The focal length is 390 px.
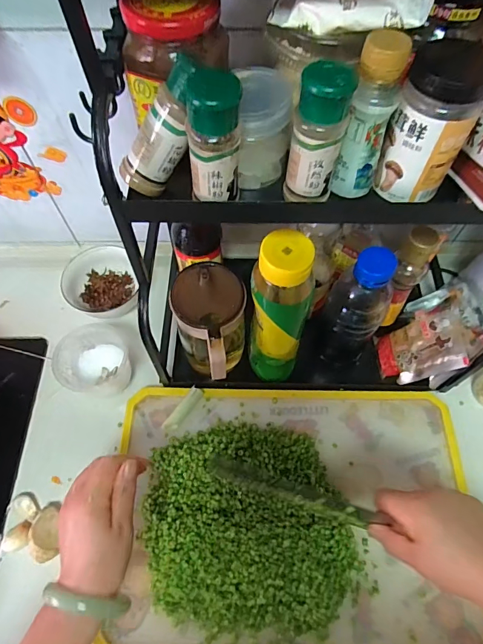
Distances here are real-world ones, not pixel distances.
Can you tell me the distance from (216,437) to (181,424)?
0.055 meters

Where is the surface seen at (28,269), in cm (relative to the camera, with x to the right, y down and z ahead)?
(-36.5, -9.1, 67.4)

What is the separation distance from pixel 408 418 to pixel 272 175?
0.379 m

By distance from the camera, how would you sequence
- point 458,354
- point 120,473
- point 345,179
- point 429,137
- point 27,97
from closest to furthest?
point 429,137, point 345,179, point 120,473, point 27,97, point 458,354

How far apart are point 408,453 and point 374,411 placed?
6.5cm

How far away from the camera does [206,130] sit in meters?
0.256

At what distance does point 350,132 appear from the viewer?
0.937 feet

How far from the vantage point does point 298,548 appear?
1.418 feet

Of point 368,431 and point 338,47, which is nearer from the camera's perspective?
point 338,47

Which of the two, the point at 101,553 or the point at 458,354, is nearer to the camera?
the point at 101,553

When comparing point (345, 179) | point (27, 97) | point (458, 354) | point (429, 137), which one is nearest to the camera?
point (429, 137)

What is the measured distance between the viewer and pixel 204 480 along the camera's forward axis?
1.565ft

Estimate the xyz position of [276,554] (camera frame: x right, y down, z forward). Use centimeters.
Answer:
(3.9, 25.3, 42.9)

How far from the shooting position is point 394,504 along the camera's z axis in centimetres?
35.9

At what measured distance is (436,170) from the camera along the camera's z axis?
297 mm

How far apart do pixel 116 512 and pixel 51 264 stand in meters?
0.484

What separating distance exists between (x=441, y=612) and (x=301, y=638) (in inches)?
6.13

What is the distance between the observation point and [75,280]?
23.84 inches

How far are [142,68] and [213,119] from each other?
99mm

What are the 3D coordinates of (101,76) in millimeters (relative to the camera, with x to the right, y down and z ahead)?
(-92, -163, 261)

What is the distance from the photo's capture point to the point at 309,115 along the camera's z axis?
262mm

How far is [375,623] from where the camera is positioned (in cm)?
42.8
